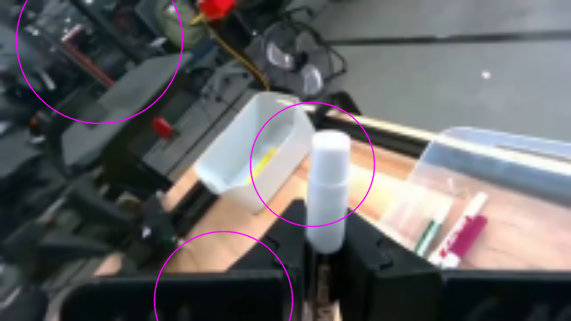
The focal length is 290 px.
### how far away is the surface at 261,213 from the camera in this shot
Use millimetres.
About 466 millimeters.

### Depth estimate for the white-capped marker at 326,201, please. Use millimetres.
About 71 millimeters.

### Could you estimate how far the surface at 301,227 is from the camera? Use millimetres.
About 80 millimeters.

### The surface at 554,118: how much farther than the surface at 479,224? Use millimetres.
About 899 millimeters.

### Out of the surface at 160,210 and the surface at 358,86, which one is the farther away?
The surface at 358,86.

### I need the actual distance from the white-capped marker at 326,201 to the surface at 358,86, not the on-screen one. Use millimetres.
About 2088 millimeters.

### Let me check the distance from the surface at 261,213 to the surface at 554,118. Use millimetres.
About 1349 millimeters.

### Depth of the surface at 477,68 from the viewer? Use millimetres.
About 1548 millimeters.

